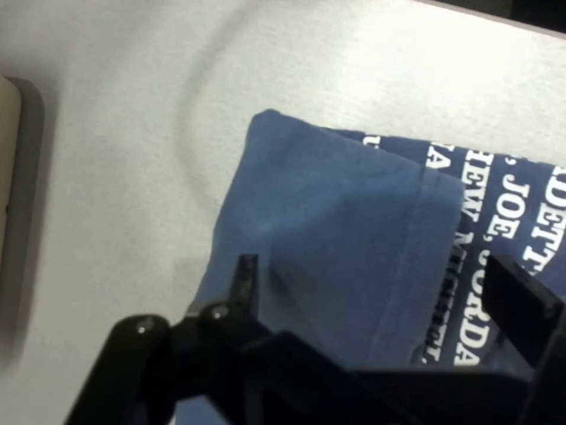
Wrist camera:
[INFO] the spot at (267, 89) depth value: 22.7 centimetres
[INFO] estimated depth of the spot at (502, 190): 17.3 centimetres
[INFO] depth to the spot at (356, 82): 20.4 centimetres
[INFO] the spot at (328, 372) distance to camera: 8.6 centimetres
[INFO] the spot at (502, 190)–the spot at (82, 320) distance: 27.0 centimetres
